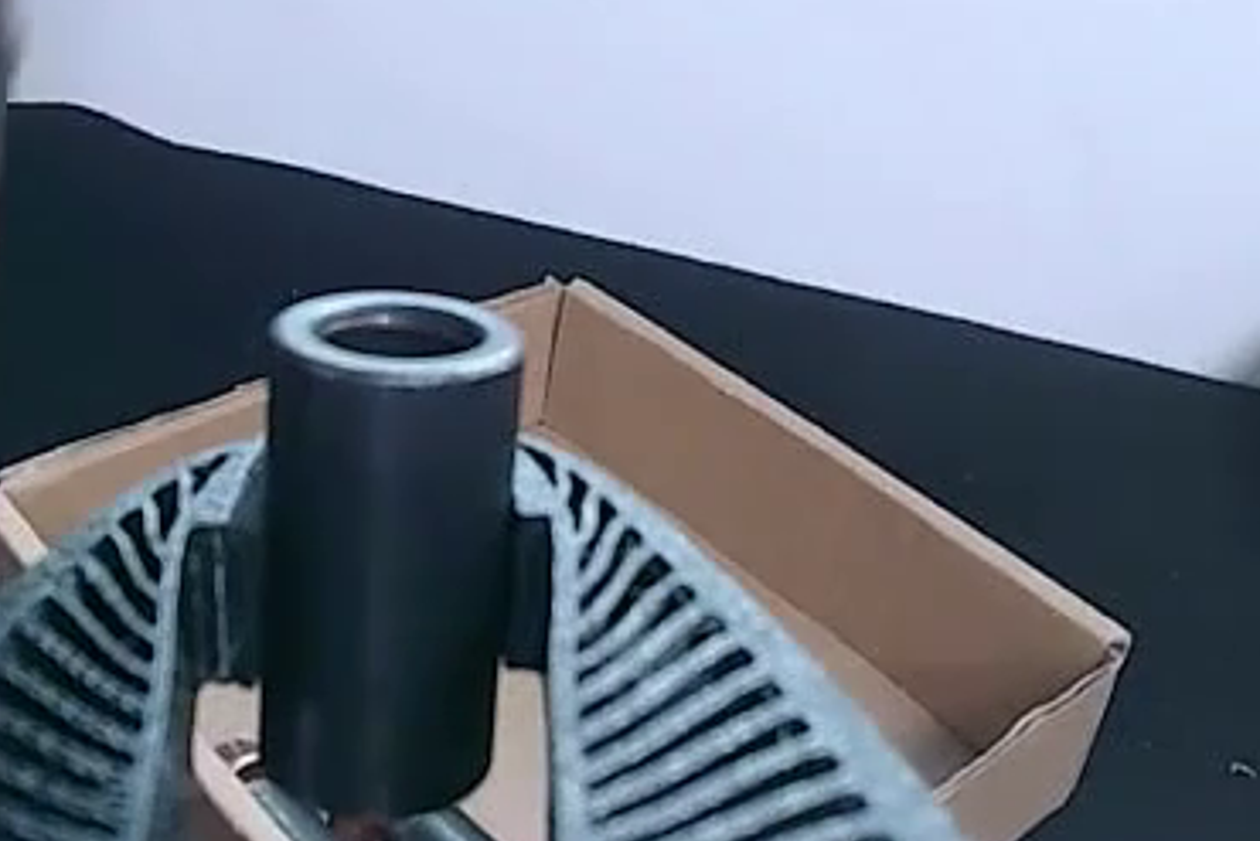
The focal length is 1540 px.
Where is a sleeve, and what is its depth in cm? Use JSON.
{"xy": [386, 563], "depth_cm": 11.8}
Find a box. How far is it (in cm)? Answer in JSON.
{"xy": [853, 563], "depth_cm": 33.5}
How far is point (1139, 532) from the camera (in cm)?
39.1
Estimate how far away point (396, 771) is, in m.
0.120
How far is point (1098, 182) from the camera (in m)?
0.439
